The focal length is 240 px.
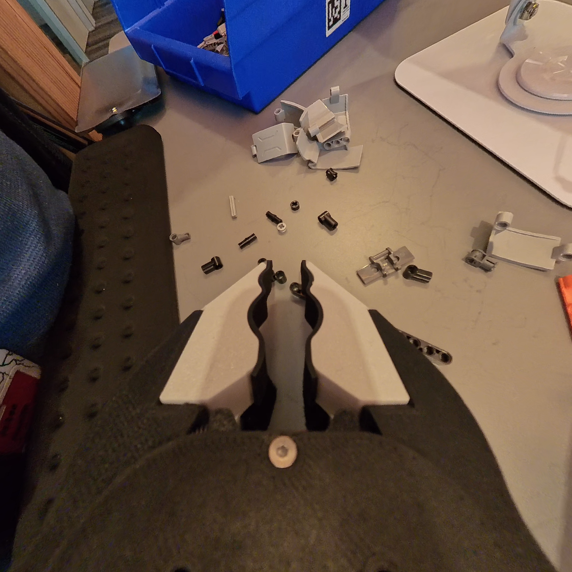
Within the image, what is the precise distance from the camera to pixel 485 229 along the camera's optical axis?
0.536 feet

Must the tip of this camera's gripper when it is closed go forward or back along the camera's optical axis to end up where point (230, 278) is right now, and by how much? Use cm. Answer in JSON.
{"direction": "forward", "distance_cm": 3.7}

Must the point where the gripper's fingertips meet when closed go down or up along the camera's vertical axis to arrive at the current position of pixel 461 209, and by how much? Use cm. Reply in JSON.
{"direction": "up", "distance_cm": 4.0}

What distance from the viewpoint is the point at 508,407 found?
125 millimetres

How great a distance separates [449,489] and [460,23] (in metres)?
0.404

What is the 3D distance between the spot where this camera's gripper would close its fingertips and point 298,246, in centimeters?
4.0

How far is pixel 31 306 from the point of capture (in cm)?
15.9

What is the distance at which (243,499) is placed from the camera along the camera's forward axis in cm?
4.3

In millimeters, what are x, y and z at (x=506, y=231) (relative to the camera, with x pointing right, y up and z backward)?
(145, 36, -158)

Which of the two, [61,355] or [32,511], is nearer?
[32,511]

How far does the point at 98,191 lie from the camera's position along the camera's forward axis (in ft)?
0.756

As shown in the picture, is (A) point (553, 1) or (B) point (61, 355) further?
(A) point (553, 1)

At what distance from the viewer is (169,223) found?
0.726 ft

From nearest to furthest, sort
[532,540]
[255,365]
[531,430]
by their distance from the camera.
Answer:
[532,540] → [255,365] → [531,430]

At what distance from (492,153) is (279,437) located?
0.248 meters

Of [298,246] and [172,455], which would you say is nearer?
[172,455]

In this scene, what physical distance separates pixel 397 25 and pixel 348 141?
0.648 ft

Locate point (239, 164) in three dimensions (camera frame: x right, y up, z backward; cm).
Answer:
(-4.6, 11.9, -23.7)

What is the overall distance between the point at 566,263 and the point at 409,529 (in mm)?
191

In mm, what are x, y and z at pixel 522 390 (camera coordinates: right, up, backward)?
(125, -55, -126)

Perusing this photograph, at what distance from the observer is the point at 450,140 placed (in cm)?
19.8

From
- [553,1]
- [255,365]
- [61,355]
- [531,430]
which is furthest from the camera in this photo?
[553,1]

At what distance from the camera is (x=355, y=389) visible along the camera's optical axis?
0.216ft

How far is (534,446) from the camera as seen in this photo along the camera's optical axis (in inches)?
4.61

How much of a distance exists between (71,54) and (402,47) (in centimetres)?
466.7

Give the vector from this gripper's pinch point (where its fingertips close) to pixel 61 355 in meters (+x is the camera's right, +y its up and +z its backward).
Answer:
(-0.157, -0.063, -0.014)

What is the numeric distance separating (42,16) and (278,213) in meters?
4.841
